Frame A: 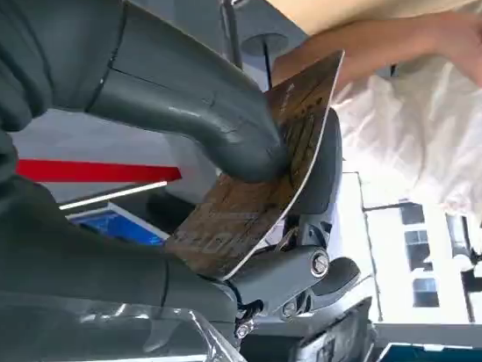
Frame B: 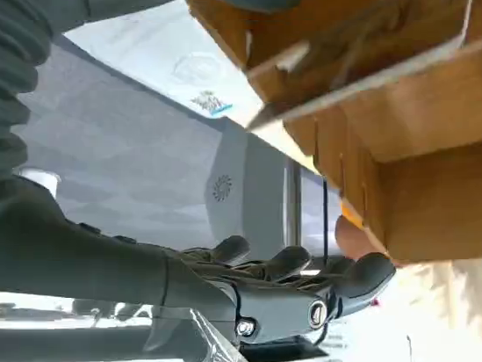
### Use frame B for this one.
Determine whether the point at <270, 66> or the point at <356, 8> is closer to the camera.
Pretty sure it's the point at <356, 8>.

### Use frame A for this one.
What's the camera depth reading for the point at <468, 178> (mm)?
Its depth is about 600 millimetres.

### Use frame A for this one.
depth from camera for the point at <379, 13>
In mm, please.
Depth: 530 millimetres.

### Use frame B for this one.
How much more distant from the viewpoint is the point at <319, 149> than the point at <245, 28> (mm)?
Approximately 29 millimetres.

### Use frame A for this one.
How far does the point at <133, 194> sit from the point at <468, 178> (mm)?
Around 861 millimetres.

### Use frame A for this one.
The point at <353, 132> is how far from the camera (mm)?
589 millimetres.

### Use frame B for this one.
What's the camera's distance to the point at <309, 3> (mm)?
About 131 millimetres from the camera.

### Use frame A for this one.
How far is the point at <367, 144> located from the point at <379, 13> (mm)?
Around 195 millimetres, point to point.

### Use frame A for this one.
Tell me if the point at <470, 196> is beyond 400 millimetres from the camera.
Yes.

